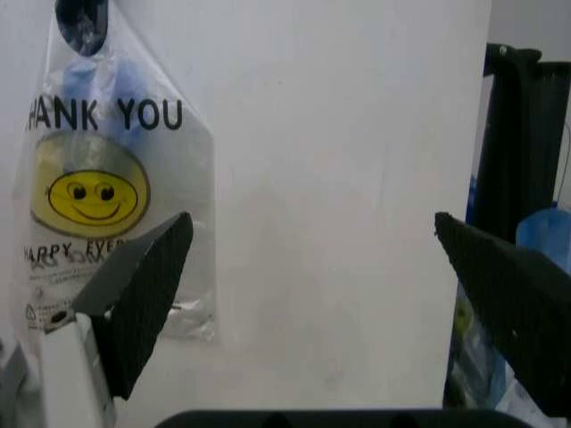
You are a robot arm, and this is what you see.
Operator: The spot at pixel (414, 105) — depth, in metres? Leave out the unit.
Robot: 0.383
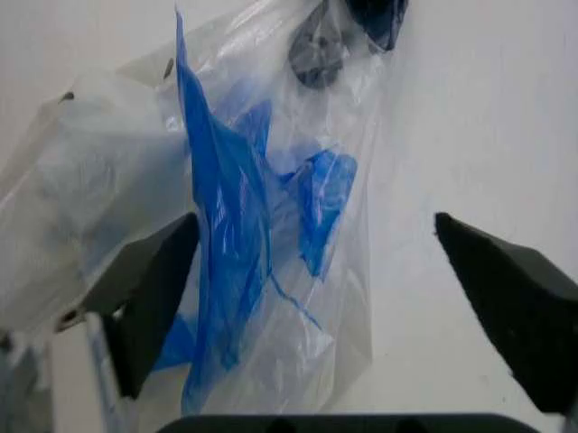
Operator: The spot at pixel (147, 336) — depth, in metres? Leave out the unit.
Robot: 0.084
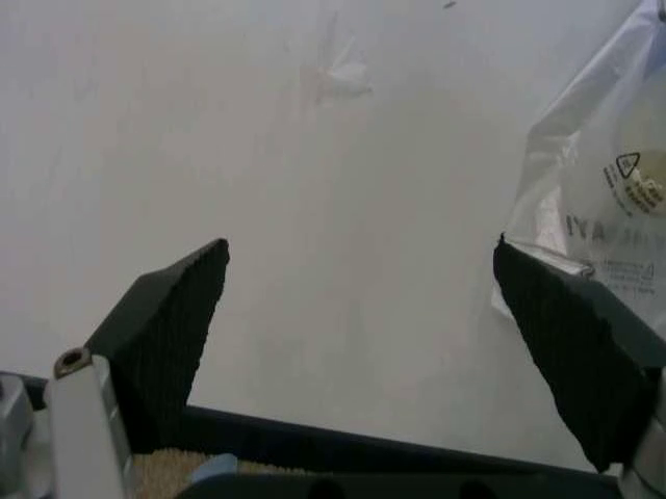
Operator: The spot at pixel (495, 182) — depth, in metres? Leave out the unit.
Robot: 0.379
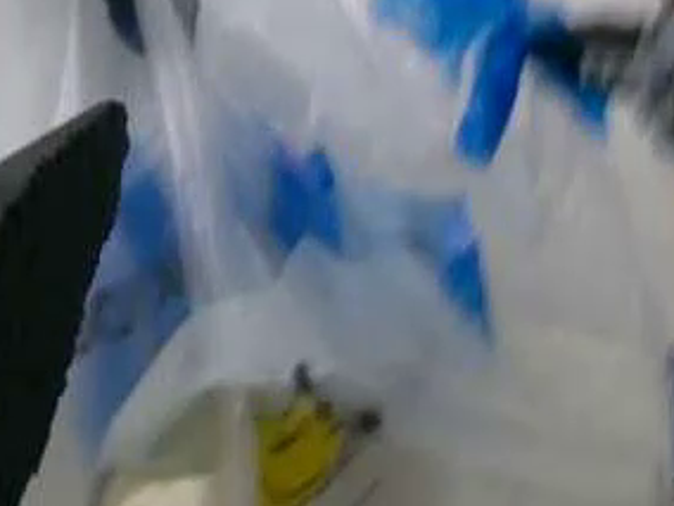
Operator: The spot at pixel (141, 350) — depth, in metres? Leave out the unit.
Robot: 0.323
